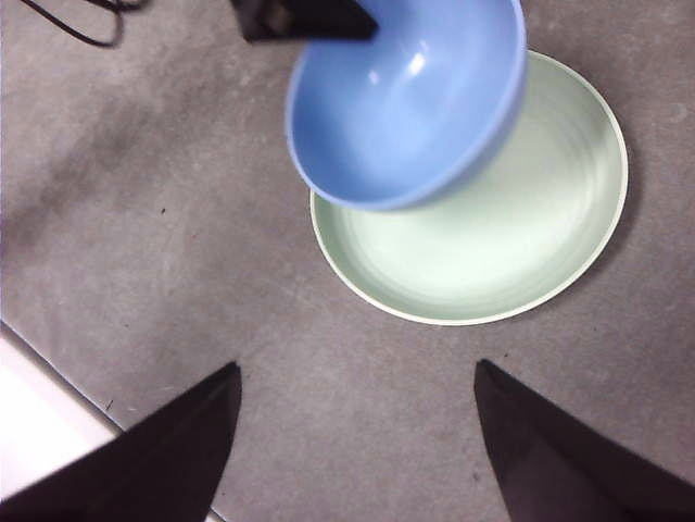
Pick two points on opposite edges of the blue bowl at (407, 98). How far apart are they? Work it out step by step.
Physical span: about 12.6 cm
Edges: (286, 105), (520, 105)
Span in pixels = 520 - 286 = 234 px
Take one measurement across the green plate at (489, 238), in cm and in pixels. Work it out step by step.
Physical span: about 19.0 cm
Edges: (355, 293), (618, 125)
Span in pixels = sqrt((618 - 355)^2 + (293 - 125)^2) = 312 px
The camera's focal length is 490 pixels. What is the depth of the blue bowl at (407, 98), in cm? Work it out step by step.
Depth = focal length * physical span / span in pixels = 490 * 12.6 / 234 = 26.4 cm
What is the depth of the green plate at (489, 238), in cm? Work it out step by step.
Depth = focal length * physical span / span in pixels = 490 * 19.0 / 312 = 29.8 cm
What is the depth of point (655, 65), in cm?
33.0
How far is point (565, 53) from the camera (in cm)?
35.3
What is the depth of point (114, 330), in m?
0.388
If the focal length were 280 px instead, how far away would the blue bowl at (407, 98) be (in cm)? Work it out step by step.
Depth = focal length * physical span / span in pixels = 280 * 12.6 / 234 = 15.1 cm
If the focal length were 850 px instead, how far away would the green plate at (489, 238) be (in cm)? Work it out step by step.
Depth = focal length * physical span / span in pixels = 850 * 19.0 / 312 = 51.8 cm
